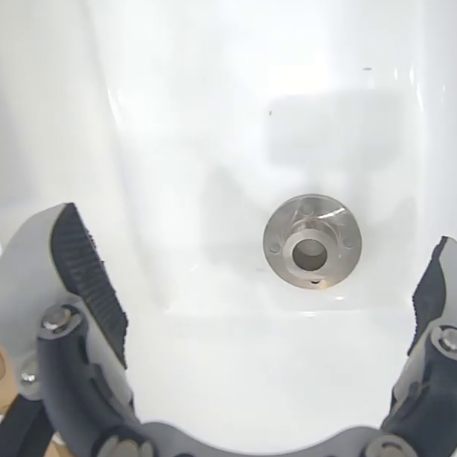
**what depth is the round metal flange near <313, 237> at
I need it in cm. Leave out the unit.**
18.7

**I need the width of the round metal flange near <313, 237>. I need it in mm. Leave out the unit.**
56

